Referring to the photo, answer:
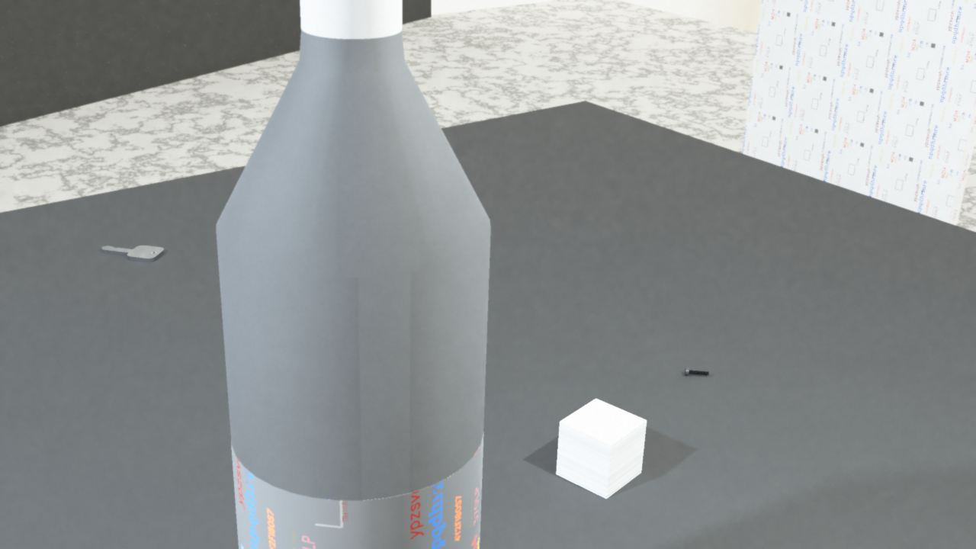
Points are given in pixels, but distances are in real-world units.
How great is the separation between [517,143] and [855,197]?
1.168 feet

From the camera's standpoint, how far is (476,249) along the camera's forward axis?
0.347m

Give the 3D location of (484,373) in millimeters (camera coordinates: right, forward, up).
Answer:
(-1, 380, -34)

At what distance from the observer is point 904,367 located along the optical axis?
776 mm

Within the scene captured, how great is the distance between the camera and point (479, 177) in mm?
1113

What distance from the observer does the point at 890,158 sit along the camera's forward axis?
85.38 inches

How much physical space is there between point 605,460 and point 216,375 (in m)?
0.273

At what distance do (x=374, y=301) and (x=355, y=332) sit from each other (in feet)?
0.037

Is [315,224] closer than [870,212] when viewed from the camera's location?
Yes

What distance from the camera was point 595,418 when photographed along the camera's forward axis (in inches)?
24.95

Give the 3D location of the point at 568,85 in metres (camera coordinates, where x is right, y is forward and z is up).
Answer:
(0.340, 4.732, 0.797)

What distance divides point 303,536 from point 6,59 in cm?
398.4

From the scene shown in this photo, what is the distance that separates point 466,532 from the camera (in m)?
0.388

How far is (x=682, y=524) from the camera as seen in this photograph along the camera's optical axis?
60.4cm

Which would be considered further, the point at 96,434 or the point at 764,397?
the point at 764,397

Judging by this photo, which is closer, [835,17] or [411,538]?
[411,538]

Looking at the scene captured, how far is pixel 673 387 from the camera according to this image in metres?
0.740
